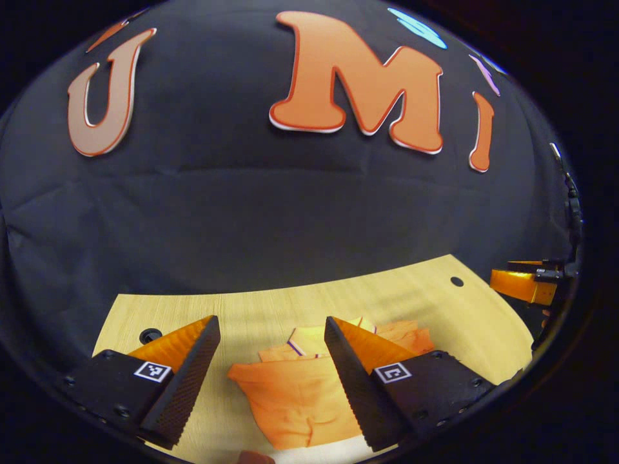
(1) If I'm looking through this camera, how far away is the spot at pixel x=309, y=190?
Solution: Roughly 36.1 cm.
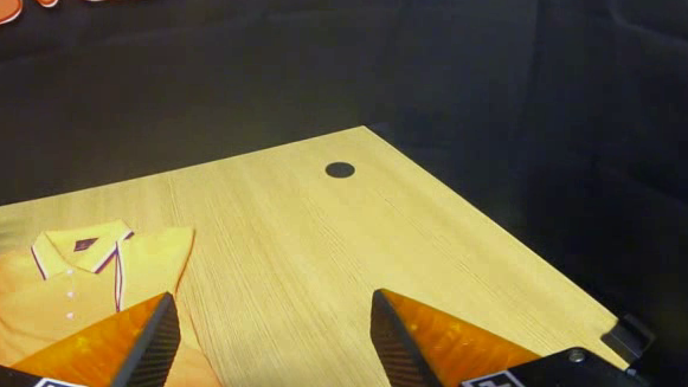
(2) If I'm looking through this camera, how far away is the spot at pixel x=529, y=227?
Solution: Roughly 86.8 cm.
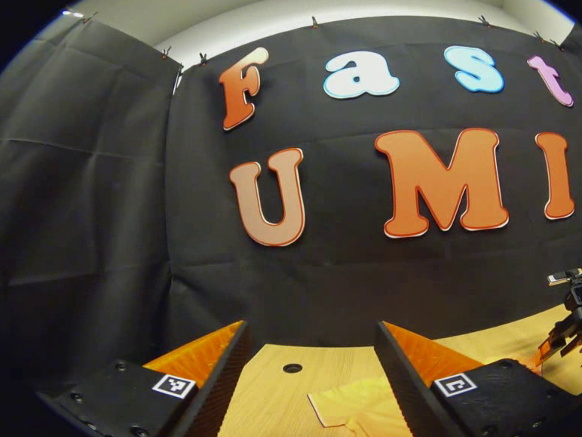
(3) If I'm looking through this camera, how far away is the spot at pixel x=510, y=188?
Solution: Roughly 48.9 cm.
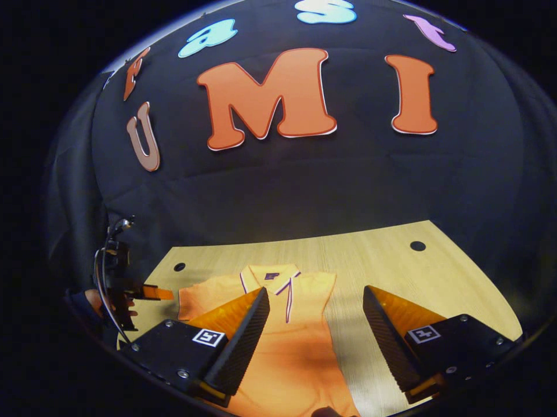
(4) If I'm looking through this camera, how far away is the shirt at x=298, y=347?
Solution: Roughly 25.4 cm.
